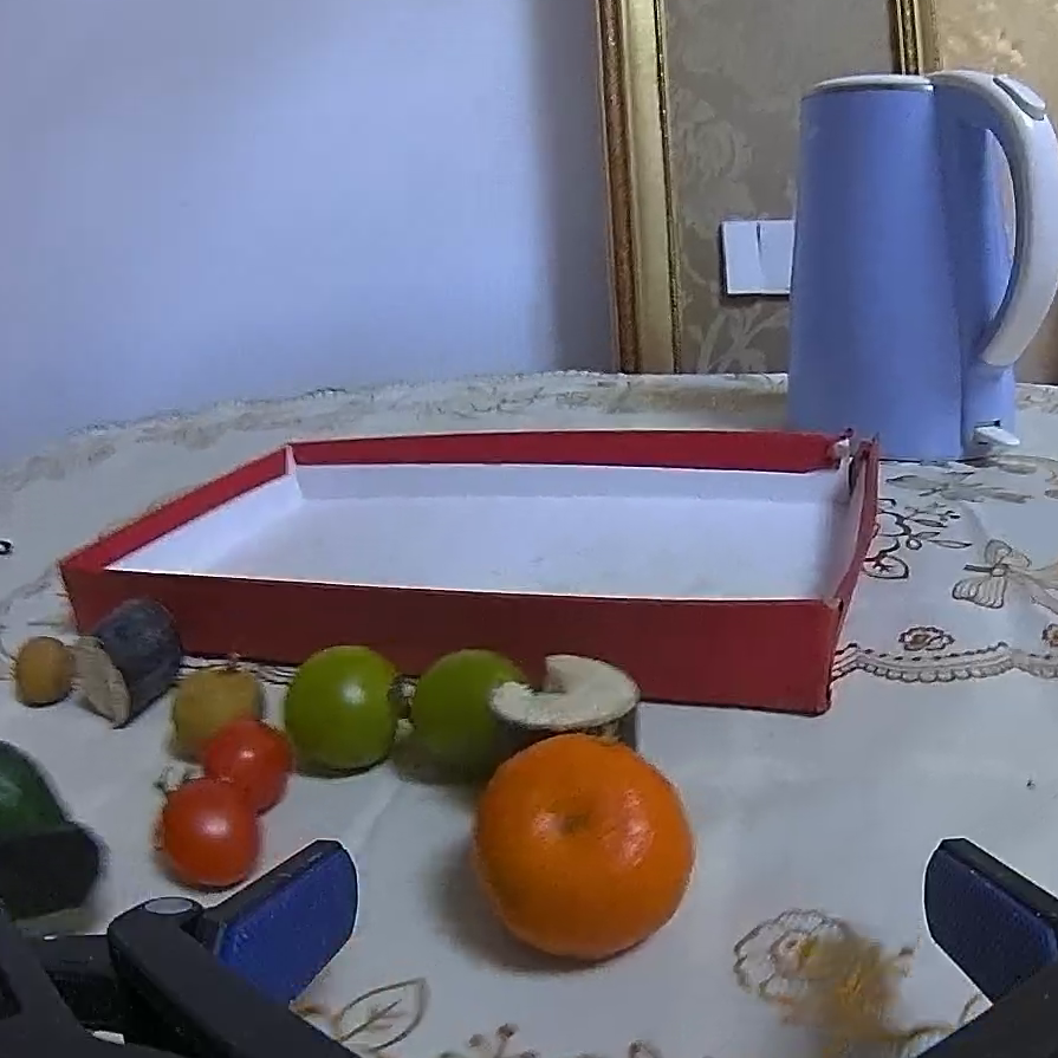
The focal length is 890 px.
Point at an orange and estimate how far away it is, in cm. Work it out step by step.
Pixel: (583, 839)
Edges: (533, 746), (633, 945)
Size in pixels = sqrt((633 - 533)^2 + (945 - 746)^2) = 223 px
Physical size ≈ 4.4 cm
Depth = focal length * physical size / size in pixels = 890 * 4.4 / 223 = 17.6 cm
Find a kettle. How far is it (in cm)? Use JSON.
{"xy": [912, 305], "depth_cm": 45.6}
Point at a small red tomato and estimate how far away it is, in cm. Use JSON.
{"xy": [241, 754], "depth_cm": 21.2}
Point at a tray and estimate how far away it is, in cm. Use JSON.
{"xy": [701, 562], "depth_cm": 35.6}
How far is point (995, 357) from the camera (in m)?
0.447
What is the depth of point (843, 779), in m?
0.222
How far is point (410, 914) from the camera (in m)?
0.185
